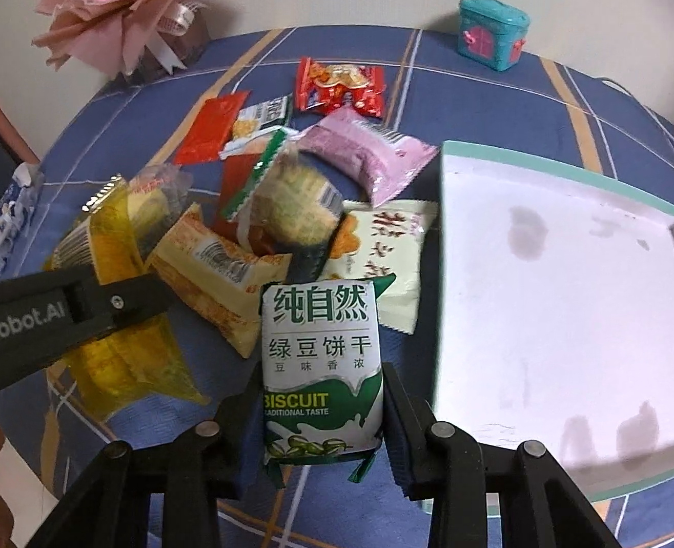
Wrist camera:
### Okay, the surface at (345, 167) versus the surface at (95, 227): which one's closer to the camera?
The surface at (95, 227)

### Estimate the camera's range to the green biscuit packet at (322, 367). No need to be exact.
10 centimeters

### In this image, which is closer: the surface at (370, 147) or the surface at (195, 84)?
The surface at (370, 147)

